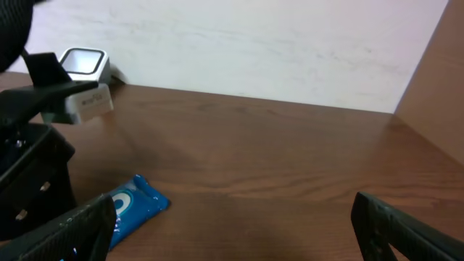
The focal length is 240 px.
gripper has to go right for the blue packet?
no
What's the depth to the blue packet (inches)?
10.5
